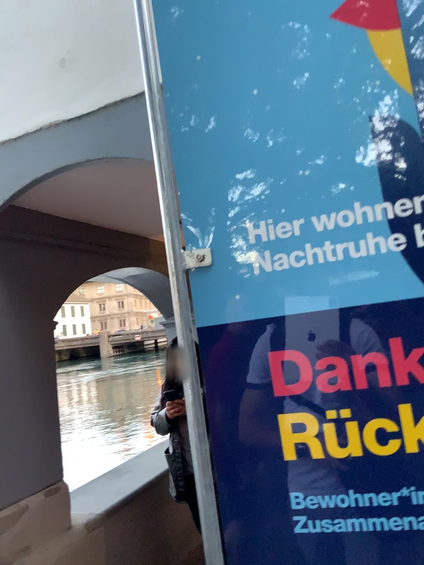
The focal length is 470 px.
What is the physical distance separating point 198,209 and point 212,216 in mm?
26

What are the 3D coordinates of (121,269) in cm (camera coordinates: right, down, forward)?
(-53, -4, 280)

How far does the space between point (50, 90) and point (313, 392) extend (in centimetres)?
158

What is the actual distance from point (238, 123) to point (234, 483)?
58 centimetres

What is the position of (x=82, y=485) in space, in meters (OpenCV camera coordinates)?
(-0.72, 1.16, 2.61)

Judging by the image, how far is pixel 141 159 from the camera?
165 centimetres

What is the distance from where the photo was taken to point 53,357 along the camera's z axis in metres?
2.25

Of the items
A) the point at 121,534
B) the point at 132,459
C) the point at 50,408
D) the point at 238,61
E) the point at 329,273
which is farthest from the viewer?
the point at 132,459

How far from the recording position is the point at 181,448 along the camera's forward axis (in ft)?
8.13

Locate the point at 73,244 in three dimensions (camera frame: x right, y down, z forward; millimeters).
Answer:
(-730, -166, 2488)

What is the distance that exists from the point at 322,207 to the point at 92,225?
2.06 meters

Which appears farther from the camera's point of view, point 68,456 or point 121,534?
point 68,456

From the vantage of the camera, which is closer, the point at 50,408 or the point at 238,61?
the point at 238,61

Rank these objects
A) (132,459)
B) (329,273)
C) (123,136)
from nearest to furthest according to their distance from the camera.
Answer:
1. (329,273)
2. (123,136)
3. (132,459)

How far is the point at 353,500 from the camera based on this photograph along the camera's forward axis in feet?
2.28

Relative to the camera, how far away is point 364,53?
2.40ft

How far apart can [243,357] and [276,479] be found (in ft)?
0.63

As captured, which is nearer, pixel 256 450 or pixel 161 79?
pixel 256 450

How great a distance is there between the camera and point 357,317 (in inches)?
28.1

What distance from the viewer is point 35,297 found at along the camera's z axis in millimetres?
2217

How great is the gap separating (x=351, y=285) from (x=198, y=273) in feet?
0.79

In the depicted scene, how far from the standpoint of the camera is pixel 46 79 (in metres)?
1.79

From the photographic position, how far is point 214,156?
787 mm
